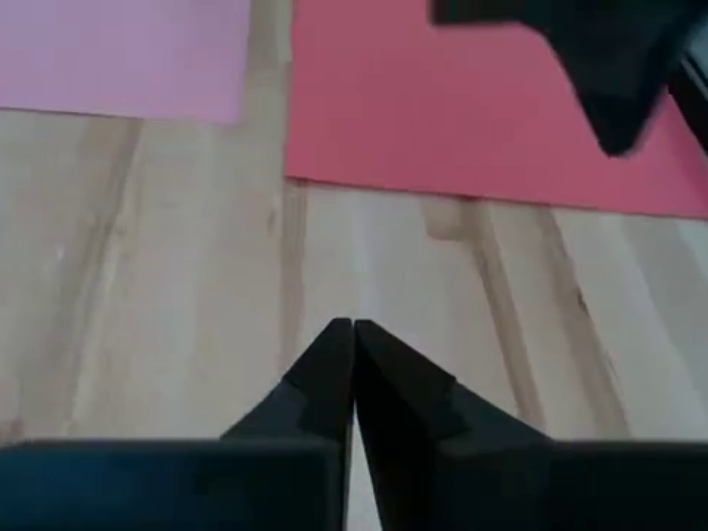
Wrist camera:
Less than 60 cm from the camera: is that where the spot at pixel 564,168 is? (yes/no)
Yes.

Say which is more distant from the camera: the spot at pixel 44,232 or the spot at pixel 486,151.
The spot at pixel 486,151.

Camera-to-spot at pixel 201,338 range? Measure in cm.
23.5 cm.

